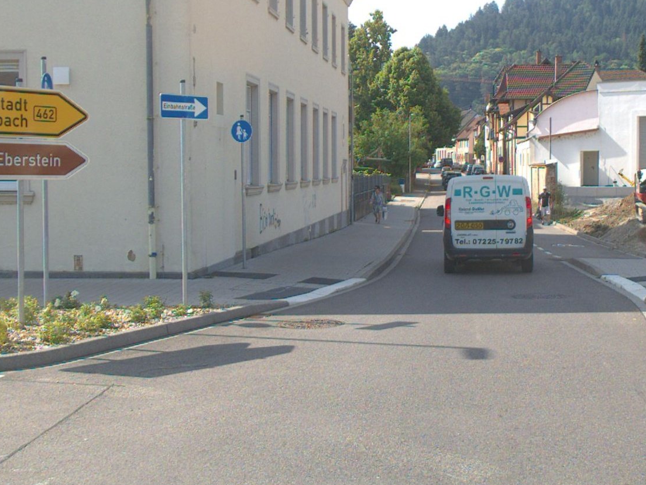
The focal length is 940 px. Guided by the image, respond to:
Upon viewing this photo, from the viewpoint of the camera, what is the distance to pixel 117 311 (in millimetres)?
12059

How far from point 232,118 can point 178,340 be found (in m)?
9.00

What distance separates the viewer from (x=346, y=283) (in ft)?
52.3

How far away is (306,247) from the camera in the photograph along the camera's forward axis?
79.5 ft

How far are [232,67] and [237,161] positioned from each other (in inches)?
70.7

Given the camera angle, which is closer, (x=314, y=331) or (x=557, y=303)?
(x=314, y=331)

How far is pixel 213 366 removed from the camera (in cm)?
850

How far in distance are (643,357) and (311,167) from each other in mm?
21039

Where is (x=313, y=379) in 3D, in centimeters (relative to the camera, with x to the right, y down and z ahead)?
(-7, 106, 781)

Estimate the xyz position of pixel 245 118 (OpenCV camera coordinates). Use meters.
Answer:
(-1.47, -2.24, 17.97)

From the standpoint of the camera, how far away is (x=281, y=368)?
8.34m

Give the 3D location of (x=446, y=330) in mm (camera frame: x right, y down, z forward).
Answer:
(1348, 912, 10332)

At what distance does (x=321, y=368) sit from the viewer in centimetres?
817

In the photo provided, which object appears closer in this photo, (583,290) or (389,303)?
(389,303)

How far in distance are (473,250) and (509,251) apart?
26.7 inches

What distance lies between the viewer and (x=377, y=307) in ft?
41.8

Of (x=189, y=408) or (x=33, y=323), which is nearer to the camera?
(x=189, y=408)

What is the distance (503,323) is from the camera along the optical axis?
417 inches

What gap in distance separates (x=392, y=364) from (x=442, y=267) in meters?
11.5

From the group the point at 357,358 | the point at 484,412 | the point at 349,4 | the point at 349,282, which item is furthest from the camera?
the point at 349,4

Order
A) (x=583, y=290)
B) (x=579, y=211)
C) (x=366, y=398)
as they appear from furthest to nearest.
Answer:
(x=579, y=211) → (x=583, y=290) → (x=366, y=398)

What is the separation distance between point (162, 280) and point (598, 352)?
8.83 metres

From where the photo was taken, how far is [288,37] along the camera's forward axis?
2503 cm
